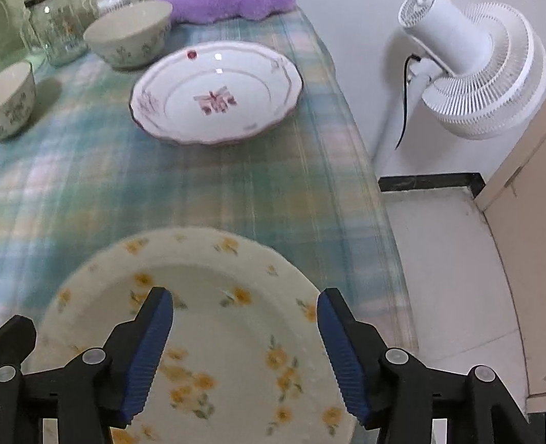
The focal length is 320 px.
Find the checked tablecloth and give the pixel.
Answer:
(124,191)

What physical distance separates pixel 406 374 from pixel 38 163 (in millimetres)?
384

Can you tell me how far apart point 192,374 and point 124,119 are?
276 millimetres

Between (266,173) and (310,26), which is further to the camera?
(310,26)

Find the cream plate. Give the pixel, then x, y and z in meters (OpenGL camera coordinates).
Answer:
[204, 376], at (-0.041, -0.098, -0.181)

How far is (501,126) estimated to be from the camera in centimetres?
39.5

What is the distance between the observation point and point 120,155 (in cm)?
28.5

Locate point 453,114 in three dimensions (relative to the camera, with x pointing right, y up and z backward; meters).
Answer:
(0.308, 0.176, -0.448)

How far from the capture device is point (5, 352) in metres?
0.083

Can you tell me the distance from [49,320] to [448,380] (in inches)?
8.71

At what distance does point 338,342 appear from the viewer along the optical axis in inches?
3.54

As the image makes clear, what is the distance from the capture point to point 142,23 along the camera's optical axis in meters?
0.351

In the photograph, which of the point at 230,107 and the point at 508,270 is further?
the point at 508,270

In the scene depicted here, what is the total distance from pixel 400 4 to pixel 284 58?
1.323ft

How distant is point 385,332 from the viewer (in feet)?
0.683

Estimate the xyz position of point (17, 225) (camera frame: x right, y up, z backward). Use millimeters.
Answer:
(-260, -5, -245)

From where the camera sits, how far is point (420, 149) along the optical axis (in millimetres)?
932

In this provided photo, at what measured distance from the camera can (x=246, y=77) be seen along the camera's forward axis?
1.090ft

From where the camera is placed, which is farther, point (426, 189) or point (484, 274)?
point (426, 189)
